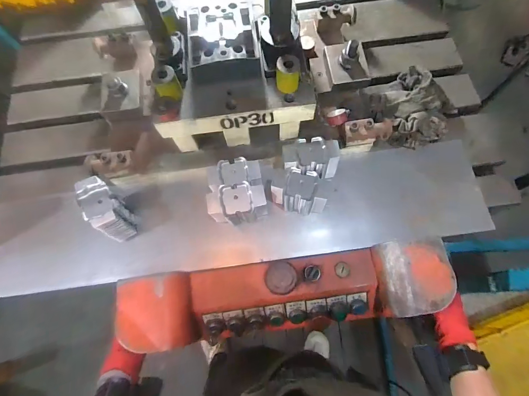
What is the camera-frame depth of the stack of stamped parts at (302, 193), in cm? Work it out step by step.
Edges: (270, 190), (327, 190)
Actual size across the line of sight: about 11.0 cm
Size in the image = 327 - 270 = 57 px
Focal length: about 300 px
Distance from the camera = focal length * actual size / size in the image = 300 * 11.0 / 57 = 57.9 cm
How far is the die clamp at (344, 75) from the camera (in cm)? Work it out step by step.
Edges: (348, 40), (359, 87)
Actual size across the line of sight: about 10.2 cm
Size in the image = sqrt((359 - 348)^2 + (87 - 40)^2) = 48 px
Distance from the camera = focal length * actual size / size in the image = 300 * 10.2 / 48 = 63.8 cm
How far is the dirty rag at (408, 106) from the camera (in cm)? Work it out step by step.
Edges: (372, 119), (440, 86)
Actual size across the line of sight: about 16.4 cm
Size in the image = sqrt((440 - 372)^2 + (119 - 86)^2) = 76 px
Distance from the camera = focal length * actual size / size in the image = 300 * 16.4 / 76 = 64.7 cm
